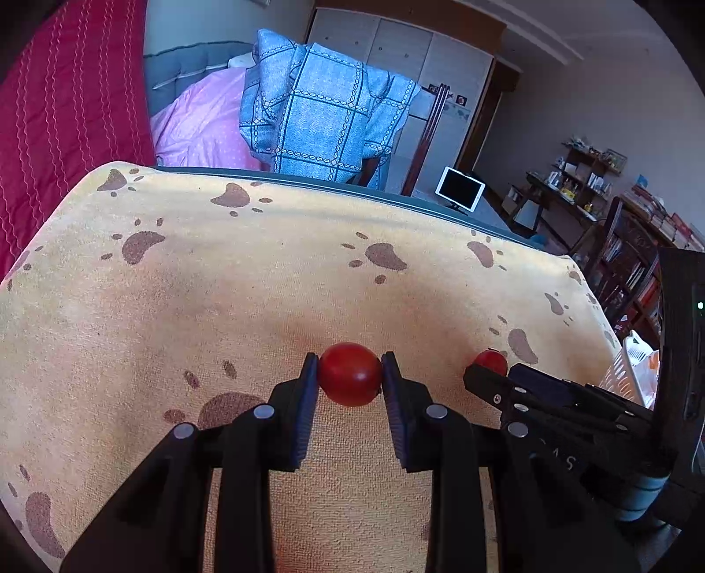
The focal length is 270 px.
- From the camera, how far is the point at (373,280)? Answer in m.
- 0.230 metres
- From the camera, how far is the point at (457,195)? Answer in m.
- 1.290 metres
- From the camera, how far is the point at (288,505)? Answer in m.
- 0.099 metres
